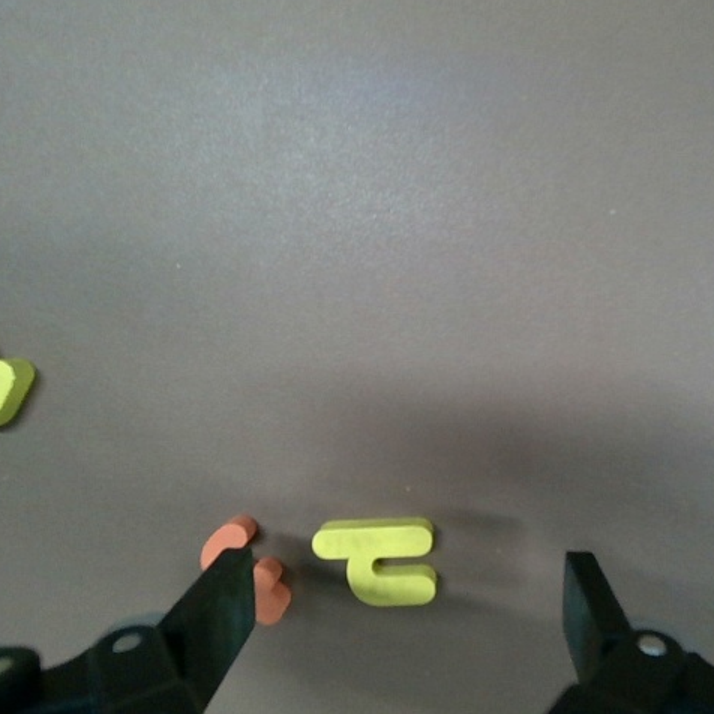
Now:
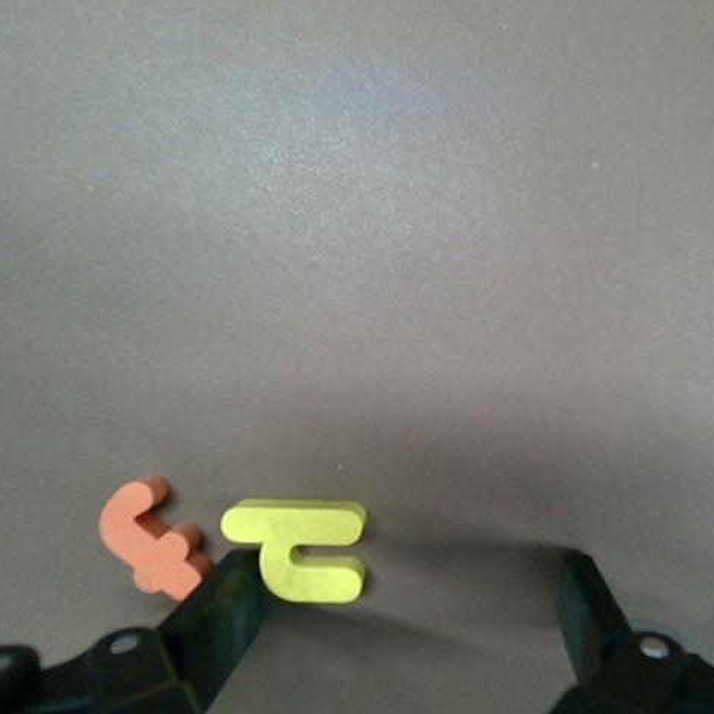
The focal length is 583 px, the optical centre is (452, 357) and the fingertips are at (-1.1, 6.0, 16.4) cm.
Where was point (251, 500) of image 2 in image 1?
[335, 522]
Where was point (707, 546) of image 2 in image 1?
out of view
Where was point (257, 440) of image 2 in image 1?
[328, 464]
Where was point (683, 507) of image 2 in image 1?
[703, 498]
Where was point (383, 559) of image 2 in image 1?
[452, 564]
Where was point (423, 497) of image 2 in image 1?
[481, 507]
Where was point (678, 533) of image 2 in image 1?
[701, 521]
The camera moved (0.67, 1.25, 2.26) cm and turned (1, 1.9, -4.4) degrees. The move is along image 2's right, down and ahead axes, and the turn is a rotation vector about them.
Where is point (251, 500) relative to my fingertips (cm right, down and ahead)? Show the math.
Same point in image 1: (335, 522)
Lens distortion: small
Corrected for the turn = (335, 522) rotated by (-1, -1.9, 4.4) degrees = (301, 524)
Parallax in x = 301 - 251 = 50 px
Pixels from centre = 301 - 452 = -151 px
Depth = (focal length * move right - pixels from centre * move ahead) / parallax = (583 * 0.67 - (-151) * 2.26) / 50 = (390.61 - (-341.26)) / 50 = 731.87 / 50 = 14.6 cm
Right of the camera = (x - centre x) * depth / focal length = (251 - 452) * 14.6 / 583 = -5.0 cm
Down from the camera = (y - centre y) * depth / focal length = (500 - 357) * 14.6 / 583 = 3.6 cm
Offset = (right, down, depth) - fingertips = (-5.0, 3.6, 14.6) - (-1.1, 6.0, 16.4) = (-3.9, -2.4, -1.8) cm
Is that point where the fingertips would close? no
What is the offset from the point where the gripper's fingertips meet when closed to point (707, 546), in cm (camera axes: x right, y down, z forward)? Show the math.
Same point in image 1: out of view, so can't triangulate
Depth: about 14.7 cm
Right of the camera = (x - centre x) * depth / focal length = (707 - 452) * 14.7 / 583 = 6.4 cm
Down from the camera = (y - centre y) * depth / focal length = (546 - 357) * 14.7 / 583 = 4.8 cm
Offset = (right, down, depth) - fingertips = (6.4, 4.8, 14.7) - (-1.1, 6.0, 16.4) = (7.5, -1.2, -1.7) cm
Is that point where the fingertips would close? no
